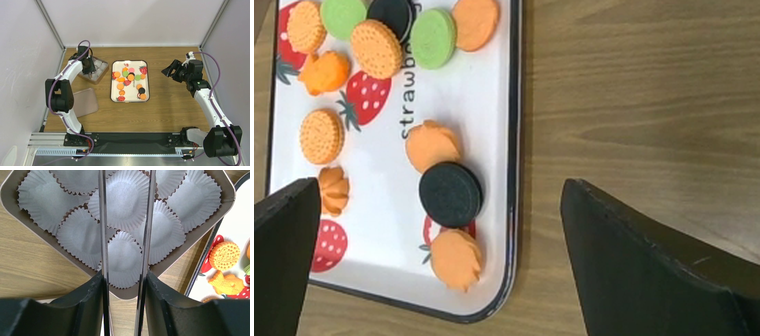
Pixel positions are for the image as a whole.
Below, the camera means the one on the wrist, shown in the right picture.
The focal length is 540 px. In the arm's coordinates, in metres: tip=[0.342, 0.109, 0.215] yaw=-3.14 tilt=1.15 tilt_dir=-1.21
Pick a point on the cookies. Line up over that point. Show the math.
Cookies: at (396, 48)
Going straight down, the gripper lands at: (655, 171)
Offset right in the image ≈ -0.179 m
Offset up in the image ≈ 0.094 m
Image right, in the arm's axes = (cos(yaw), sin(yaw)) = (cos(-3.14), sin(-3.14)) = (-1.000, -0.002)
Image up, in the arm's axes = (-sin(yaw), cos(yaw)) = (0.002, -1.000)
Move = offset right × image right + offset up × image up = -0.179 × (-1.000, -0.002) + 0.094 × (0.002, -1.000) = (0.179, -0.094) m
Target = tip + move = (0.342, 0.109) + (0.179, -0.094) = (0.521, 0.015) m
Distance to move = √(0.179² + (-0.094)²) = 0.202 m
Already lined up (within 0.02 m)? 0.202 ≥ 0.02, so no
